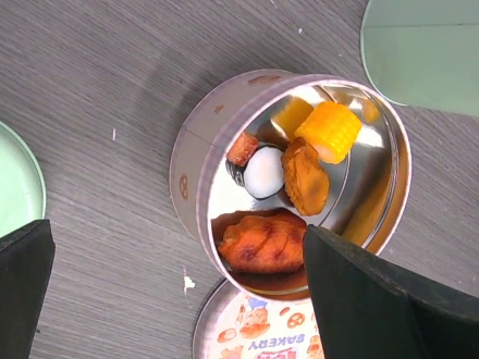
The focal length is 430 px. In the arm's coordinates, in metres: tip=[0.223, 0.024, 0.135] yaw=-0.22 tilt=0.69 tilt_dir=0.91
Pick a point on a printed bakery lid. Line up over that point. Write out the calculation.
Printed bakery lid: pixel (256, 348)
Spot straight below the gripper: (112, 159)
Error right in the image ≈ 0.104 m
Error up in the image ≈ -0.154 m
Image right, in the arm's axes = (cos(yaw), sin(yaw)) = (cos(-0.22), sin(-0.22)) = (0.976, -0.218)
Image up, in the arm's axes = (-sin(yaw), cos(yaw)) = (0.218, 0.976)
Move = error right × image right + error up × image up = 0.104 × (0.976, -0.218) + (-0.154) × (0.218, 0.976) = (0.068, -0.173) m
Target = tip + move = (0.223, 0.024) + (0.068, -0.173) = (0.291, -0.149) m
Distance to move = √(0.068² + (-0.173)²) = 0.186 m
Lined up already (within 0.02 m)? 0.186 ≥ 0.02, so no
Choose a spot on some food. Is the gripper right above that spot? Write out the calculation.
Food: pixel (307, 183)
Spot straight below the gripper: (112, 159)
Error right in the image ≈ 0.118 m
Error up in the image ≈ -0.017 m
Image right, in the arm's axes = (cos(yaw), sin(yaw)) = (cos(-0.22), sin(-0.22)) = (0.976, -0.218)
Image up, in the arm's axes = (-sin(yaw), cos(yaw)) = (0.218, 0.976)
Move = error right × image right + error up × image up = 0.118 × (0.976, -0.218) + (-0.017) × (0.218, 0.976) = (0.111, -0.042) m
Target = tip + move = (0.223, 0.024) + (0.111, -0.042) = (0.334, -0.018) m
Distance to move = √(0.111² + (-0.042)²) = 0.119 m
Lined up (within 0.02 m)? 0.119 ≥ 0.02, so no
